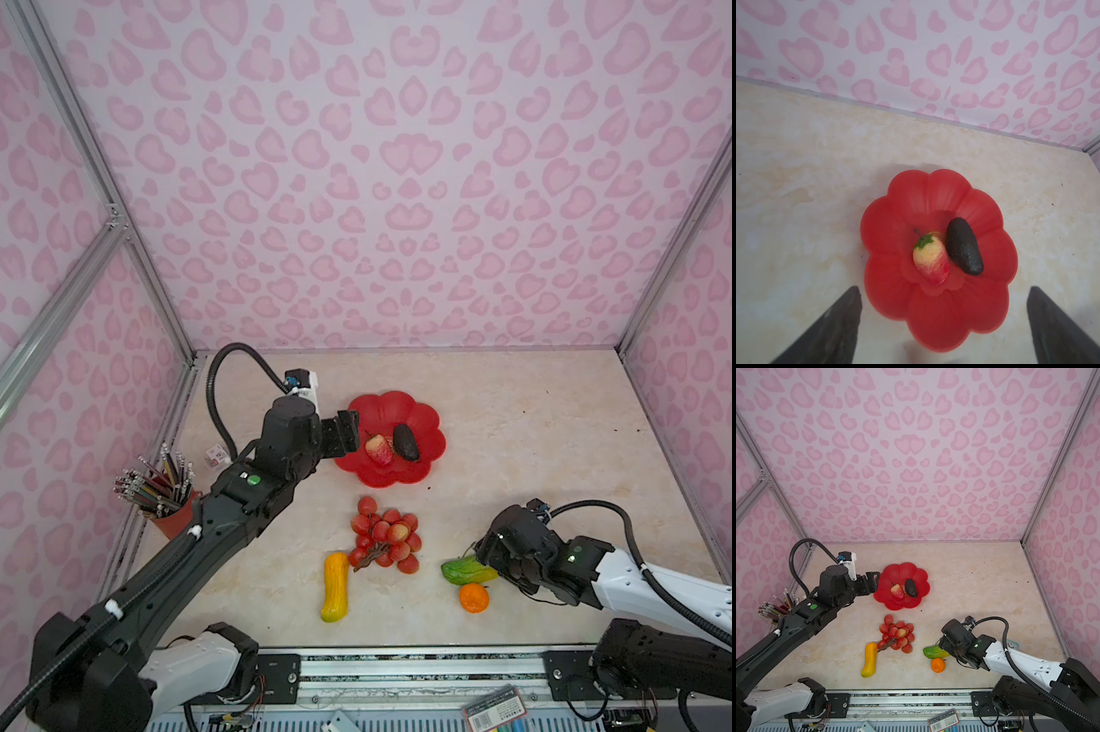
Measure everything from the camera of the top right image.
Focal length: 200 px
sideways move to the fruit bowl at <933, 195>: 1.8 cm to the left
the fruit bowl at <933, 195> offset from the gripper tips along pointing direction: 27.0 cm
